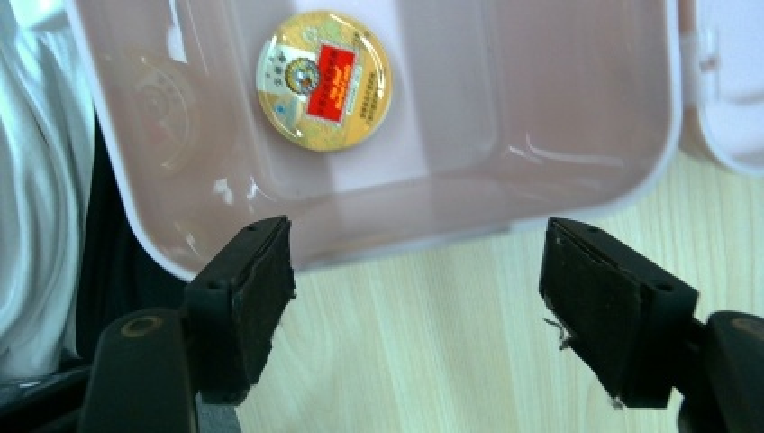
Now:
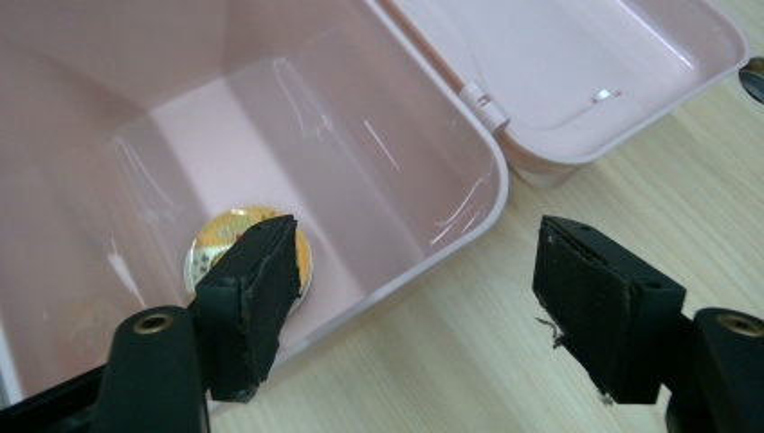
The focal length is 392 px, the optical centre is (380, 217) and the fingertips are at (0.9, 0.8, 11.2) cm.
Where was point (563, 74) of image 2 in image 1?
out of view
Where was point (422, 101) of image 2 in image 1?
[624, 15]
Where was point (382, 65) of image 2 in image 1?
out of view
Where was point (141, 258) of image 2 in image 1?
[212, 24]
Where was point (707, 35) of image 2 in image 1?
out of view
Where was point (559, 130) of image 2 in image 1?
[746, 111]
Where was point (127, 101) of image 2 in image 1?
out of view
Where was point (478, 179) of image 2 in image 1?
[615, 158]
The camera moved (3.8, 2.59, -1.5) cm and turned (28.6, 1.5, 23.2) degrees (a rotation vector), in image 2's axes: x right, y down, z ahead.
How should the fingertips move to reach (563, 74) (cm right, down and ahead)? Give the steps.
Match in image 1: out of view, so can't triangulate
Estimated depth: about 20.1 cm
Right of the camera = (x - centre x) * depth / focal length = (563 - 380) * 20.1 / 392 = 9.4 cm
Down from the camera = (y - centre y) * depth / focal length = (74 - 217) * 20.1 / 392 = -7.3 cm
Offset = (right, down, depth) - fingertips = (9.4, -7.3, 20.1) - (0.9, 0.8, 11.2) = (8.5, -8.1, 8.9) cm
Between the fingers? no
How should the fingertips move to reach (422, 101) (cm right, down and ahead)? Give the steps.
Match in image 1: (624, 15)
Lens distortion: small
Without the rotation = (624, 15) rotated by (-28.6, -1.5, -23.2) degrees = (527, 160)
Disparity in x = 527 - 422 = 105 px
Pixels from centre = 527 - 380 = 147 px
Depth = (focal length * move right - pixels from centre * move ahead) / disparity = (392 * 3.8 - 147 * (-1.5)) / 105 = (1489.6 - (-220.5)) / 105 = 1710.1 / 105 = 16.3 cm
Right of the camera = (x - centre x) * depth / focal length = (422 - 380) * 16.3 / 392 = 1.7 cm
Down from the camera = (y - centre y) * depth / focal length = (101 - 217) * 16.3 / 392 = -4.8 cm
Offset = (right, down, depth) - fingertips = (1.7, -4.8, 16.3) - (0.9, 0.8, 11.2) = (0.8, -5.6, 5.1) cm
Between the fingers? no
